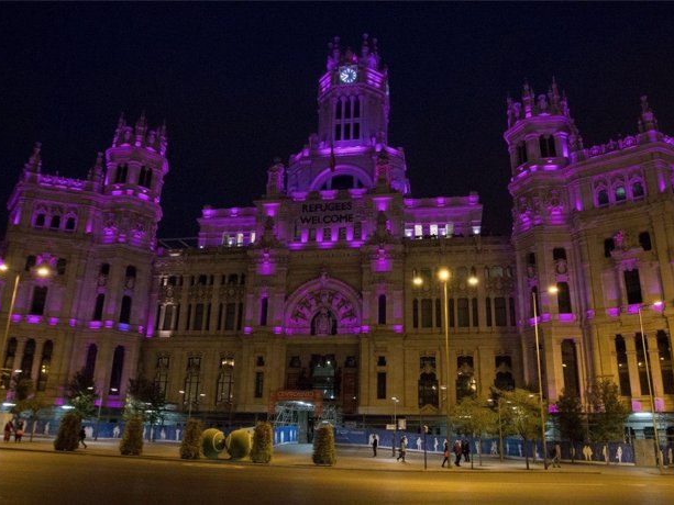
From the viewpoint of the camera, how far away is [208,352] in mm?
73497

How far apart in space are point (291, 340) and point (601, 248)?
3752cm

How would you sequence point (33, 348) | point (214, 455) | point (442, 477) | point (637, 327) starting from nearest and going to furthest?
1. point (442, 477)
2. point (214, 455)
3. point (637, 327)
4. point (33, 348)

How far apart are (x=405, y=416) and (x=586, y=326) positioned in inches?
858

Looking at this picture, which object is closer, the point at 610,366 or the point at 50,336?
the point at 610,366

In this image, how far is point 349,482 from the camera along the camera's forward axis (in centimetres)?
2276

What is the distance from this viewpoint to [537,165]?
63.5 metres

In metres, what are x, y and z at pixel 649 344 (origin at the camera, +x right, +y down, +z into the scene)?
(29.78, 8.76, 52.75)

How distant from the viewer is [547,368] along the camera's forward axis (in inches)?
2224

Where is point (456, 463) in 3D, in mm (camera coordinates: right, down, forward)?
(7873, 13901, 36628)

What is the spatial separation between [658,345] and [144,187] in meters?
64.0

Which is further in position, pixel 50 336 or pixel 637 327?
pixel 50 336

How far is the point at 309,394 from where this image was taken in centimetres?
5734

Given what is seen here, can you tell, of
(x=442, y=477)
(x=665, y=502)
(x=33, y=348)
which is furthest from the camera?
(x=33, y=348)

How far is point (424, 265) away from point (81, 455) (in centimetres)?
4683

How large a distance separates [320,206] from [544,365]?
34.3 meters

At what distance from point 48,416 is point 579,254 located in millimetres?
61608

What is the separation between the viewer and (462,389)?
215ft

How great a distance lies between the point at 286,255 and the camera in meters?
72.6

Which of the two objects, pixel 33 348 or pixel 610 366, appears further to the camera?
pixel 33 348

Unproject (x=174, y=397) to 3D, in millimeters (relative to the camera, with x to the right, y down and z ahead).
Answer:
(-20845, 18684, 72410)

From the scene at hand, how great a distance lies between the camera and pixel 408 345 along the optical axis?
67.7 metres

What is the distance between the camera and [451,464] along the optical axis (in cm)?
3692
